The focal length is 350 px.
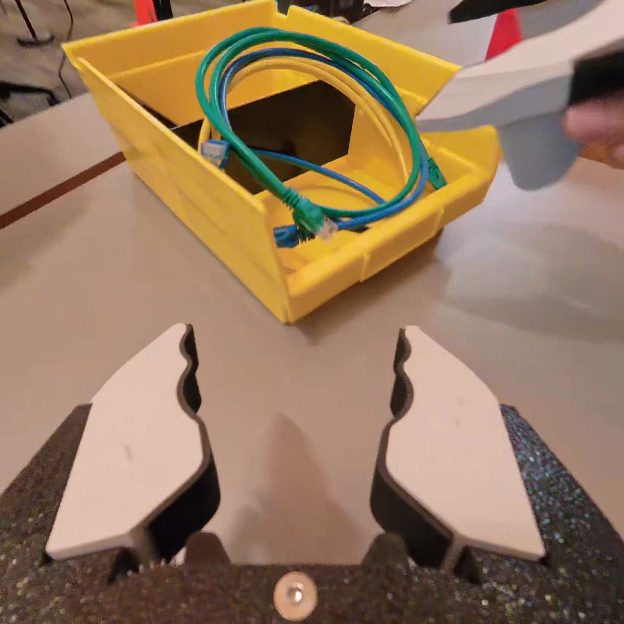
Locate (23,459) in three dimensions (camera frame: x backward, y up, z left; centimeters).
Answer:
(-18.9, -8.6, 16.8)

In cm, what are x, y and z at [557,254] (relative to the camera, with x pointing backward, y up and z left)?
(-31.5, 4.5, -20.6)

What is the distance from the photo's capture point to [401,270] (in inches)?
11.78

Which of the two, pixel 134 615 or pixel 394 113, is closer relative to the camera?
pixel 134 615

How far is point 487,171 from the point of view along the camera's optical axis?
29.1 cm

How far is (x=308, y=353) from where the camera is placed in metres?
0.243

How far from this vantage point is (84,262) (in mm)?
295

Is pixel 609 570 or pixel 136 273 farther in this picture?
pixel 136 273

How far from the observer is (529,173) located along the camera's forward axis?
0.574 ft

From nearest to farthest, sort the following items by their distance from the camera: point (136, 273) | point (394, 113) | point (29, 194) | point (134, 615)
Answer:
point (134, 615) < point (136, 273) < point (394, 113) < point (29, 194)

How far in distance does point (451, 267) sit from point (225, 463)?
232 mm

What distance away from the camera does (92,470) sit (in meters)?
0.065

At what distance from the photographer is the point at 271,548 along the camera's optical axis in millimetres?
165

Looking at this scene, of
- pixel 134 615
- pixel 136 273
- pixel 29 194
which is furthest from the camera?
pixel 29 194

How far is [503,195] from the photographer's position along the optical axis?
0.368 metres

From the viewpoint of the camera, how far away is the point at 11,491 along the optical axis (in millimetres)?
61

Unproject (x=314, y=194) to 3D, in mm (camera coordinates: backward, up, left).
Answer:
(-355, 108, -1)

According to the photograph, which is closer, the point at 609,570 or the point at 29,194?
the point at 609,570

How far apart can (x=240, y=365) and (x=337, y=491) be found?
10.2cm

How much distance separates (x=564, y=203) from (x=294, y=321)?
30.1cm

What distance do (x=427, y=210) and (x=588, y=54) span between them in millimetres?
131

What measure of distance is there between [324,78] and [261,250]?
0.193 metres

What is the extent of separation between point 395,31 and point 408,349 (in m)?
0.693
